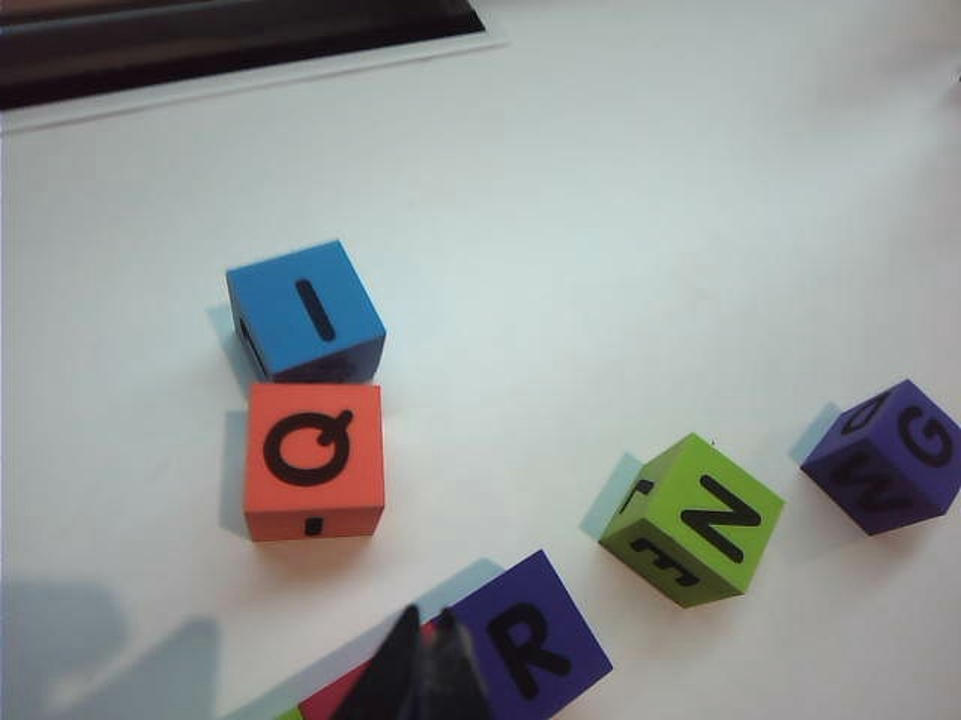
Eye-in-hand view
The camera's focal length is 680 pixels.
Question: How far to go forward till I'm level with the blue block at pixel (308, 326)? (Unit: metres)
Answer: 0.189

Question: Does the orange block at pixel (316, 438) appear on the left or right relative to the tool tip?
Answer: left

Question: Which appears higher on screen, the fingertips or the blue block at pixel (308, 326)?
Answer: the blue block at pixel (308, 326)

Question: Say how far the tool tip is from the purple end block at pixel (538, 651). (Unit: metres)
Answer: 0.171

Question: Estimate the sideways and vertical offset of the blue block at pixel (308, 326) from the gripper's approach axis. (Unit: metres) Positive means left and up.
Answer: 0.069, -0.045

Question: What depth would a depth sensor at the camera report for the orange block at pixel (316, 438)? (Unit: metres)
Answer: 0.263

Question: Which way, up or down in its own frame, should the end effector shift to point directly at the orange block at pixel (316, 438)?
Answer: down

